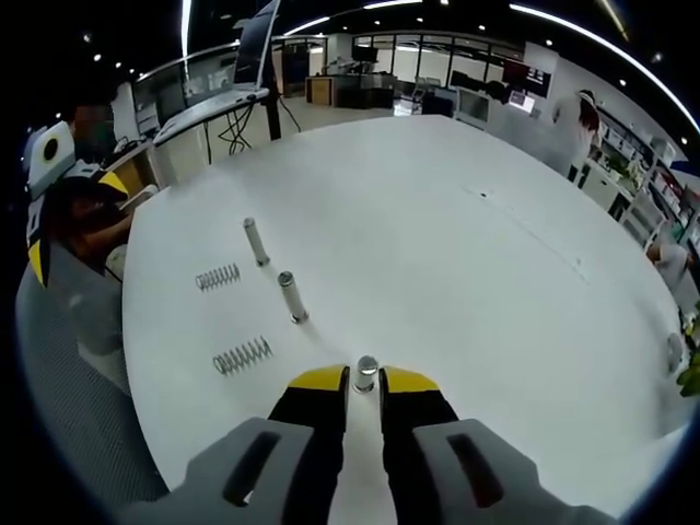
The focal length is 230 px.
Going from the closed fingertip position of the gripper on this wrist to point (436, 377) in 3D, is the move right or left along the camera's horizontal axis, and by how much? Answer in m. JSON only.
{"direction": "right", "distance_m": 0.060}

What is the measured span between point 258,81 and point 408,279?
47.9 centimetres

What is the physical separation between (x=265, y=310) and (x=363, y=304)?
0.310 feet

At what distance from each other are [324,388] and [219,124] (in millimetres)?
5236

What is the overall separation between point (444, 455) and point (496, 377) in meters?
0.17

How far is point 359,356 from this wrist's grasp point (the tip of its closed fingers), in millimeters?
59

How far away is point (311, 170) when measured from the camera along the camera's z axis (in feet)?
1.29

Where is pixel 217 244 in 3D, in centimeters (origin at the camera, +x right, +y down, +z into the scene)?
(-18.7, -3.0, 26.2)

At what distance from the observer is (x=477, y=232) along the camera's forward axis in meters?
0.29

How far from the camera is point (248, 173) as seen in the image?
0.39 m

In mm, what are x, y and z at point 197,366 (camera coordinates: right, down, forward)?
(-149, 92, 160)

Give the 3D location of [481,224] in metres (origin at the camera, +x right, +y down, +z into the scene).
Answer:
(0.182, -0.063, 0.308)

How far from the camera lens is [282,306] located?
209 millimetres

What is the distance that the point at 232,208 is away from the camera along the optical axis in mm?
314

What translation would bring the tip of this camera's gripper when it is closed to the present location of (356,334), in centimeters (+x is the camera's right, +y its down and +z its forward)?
(-0.7, -0.4, 7.0)

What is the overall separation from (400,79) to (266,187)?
6.26 meters

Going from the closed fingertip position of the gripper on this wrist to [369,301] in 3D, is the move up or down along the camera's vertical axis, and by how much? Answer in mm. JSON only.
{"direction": "up", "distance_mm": 29}

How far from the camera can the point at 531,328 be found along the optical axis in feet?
0.65

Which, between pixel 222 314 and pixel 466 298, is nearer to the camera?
pixel 222 314

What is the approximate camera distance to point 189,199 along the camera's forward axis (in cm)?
34.1

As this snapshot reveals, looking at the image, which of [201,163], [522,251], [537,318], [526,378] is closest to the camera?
[526,378]

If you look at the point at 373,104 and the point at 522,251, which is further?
the point at 373,104

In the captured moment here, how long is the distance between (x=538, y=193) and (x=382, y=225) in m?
0.45

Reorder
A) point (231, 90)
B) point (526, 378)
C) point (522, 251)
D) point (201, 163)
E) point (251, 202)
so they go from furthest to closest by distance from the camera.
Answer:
point (201, 163) → point (231, 90) → point (251, 202) → point (522, 251) → point (526, 378)

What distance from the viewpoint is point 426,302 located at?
0.22 meters

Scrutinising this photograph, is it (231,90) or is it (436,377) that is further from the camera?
(231,90)

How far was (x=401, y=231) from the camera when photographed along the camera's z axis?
11.28 inches
